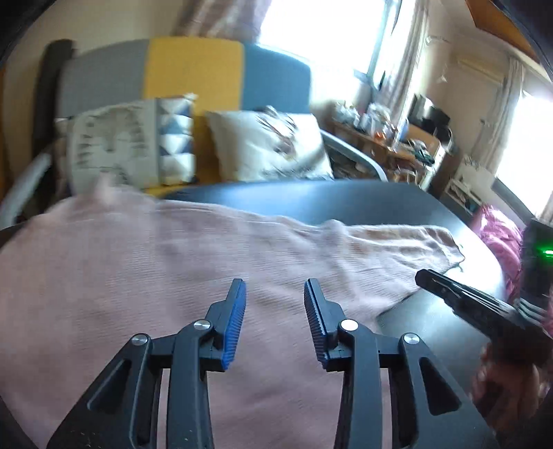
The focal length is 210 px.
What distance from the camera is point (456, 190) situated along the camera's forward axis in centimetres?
194.6

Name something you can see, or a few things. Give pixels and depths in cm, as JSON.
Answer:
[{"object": "sweater", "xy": [138, 276], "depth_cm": 16.3}]

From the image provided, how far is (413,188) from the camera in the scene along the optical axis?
0.596 m

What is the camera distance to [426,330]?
18.8 centimetres

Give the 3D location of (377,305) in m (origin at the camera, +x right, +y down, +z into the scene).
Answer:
(0.115, 0.081, 0.207)

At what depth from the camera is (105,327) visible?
0.118 m

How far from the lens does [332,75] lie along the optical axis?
1.107 metres

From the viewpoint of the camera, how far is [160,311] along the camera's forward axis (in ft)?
0.482

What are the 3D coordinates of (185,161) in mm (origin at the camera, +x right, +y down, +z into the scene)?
(-288, -229, 630)

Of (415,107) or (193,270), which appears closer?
(193,270)

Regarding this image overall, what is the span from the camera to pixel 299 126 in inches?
31.45

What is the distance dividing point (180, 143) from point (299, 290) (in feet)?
2.023

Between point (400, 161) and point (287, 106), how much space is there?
0.957 meters

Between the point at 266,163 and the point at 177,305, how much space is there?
632 mm

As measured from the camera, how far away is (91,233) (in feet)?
0.585

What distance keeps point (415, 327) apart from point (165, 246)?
0.956 ft

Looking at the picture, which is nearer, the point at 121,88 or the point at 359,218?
the point at 359,218

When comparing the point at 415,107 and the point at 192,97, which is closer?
the point at 192,97
